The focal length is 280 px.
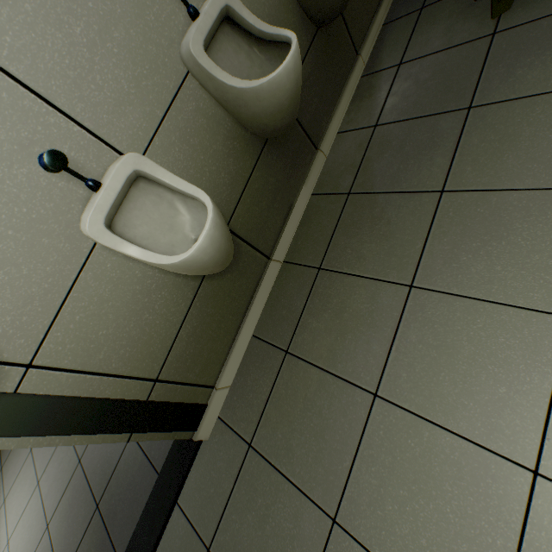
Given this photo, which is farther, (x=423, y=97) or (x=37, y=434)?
(x=423, y=97)

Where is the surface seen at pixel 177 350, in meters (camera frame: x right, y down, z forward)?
(-0.49, 0.37, 1.36)

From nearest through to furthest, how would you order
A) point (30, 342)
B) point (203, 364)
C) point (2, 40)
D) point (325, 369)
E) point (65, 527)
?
point (2, 40)
point (30, 342)
point (325, 369)
point (203, 364)
point (65, 527)

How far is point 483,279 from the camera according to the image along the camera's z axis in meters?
1.10

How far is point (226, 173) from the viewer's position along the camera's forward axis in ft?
4.52

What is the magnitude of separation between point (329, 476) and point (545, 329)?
978 mm

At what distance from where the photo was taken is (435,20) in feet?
5.92

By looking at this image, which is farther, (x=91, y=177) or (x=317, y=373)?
(x=317, y=373)

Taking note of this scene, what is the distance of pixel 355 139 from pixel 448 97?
20.7 inches

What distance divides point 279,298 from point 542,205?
125cm

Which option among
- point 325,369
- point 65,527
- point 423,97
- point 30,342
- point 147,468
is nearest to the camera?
point 30,342

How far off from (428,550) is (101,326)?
139cm

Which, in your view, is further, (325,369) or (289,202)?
(289,202)

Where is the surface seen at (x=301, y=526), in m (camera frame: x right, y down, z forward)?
(0.10, 1.03, 1.14)

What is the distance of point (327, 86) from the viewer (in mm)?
1810

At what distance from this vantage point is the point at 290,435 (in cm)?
131

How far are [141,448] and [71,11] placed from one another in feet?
7.43

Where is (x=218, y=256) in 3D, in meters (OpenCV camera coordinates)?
(-0.22, -0.08, 1.08)

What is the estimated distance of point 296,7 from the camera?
1.51 meters

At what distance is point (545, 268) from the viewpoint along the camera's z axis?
39.3 inches

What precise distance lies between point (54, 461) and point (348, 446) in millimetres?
2813

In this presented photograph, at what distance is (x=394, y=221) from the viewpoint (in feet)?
4.66

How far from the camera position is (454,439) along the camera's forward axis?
96cm
